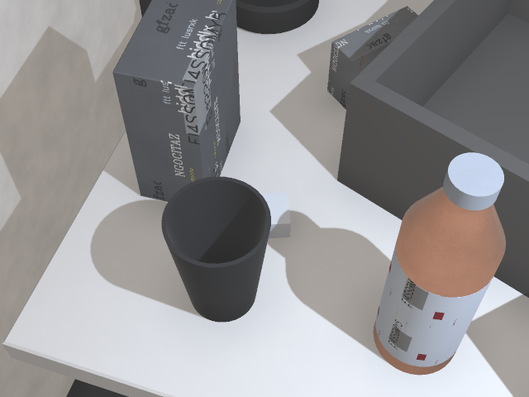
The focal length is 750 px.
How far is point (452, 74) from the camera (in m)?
0.722
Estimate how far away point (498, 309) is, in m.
0.578
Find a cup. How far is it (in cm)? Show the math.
Pixel: (217, 236)
Opposite edges: (176, 266), (270, 226)
Apparent span = √((270 − 176)² + (266 − 226)²) = 102 px
True span ≈ 7.0 cm
Distance from the camera = focal length × true span / apparent span = 750 × 7.0 / 102 = 51.5 cm
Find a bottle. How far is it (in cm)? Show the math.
Pixel: (441, 267)
Opposite edges: (397, 240), (489, 286)
Apparent span = √((489 − 397)² + (286 − 240)²) = 103 px
True span ≈ 6.2 cm
Distance from the camera = focal length × true span / apparent span = 750 × 6.2 / 103 = 45.1 cm
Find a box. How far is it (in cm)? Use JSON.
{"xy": [180, 93], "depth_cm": 52.0}
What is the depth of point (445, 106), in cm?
69.8
